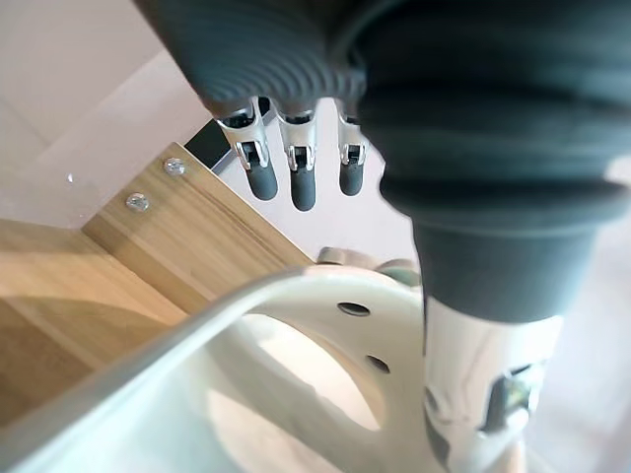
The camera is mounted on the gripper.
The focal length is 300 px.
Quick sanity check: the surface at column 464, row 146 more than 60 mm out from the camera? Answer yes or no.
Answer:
no
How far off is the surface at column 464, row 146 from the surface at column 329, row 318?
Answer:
74 mm
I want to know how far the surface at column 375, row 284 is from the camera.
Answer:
82 mm
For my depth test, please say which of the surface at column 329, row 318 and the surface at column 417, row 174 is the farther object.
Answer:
the surface at column 329, row 318
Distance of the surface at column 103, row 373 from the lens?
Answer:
65 mm
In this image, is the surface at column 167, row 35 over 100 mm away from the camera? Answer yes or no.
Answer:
no
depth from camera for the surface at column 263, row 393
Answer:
121 mm
